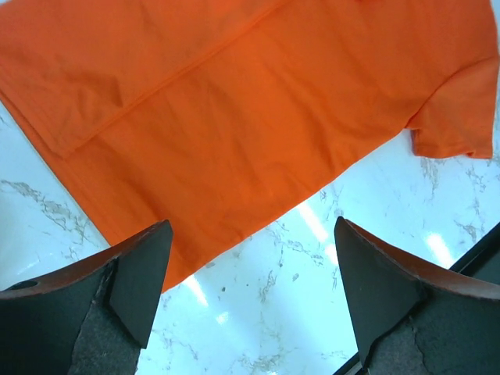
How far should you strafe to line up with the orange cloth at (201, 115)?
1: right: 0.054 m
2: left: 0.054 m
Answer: 2
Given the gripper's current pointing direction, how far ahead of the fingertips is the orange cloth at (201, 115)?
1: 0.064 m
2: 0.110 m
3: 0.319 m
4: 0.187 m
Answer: 4
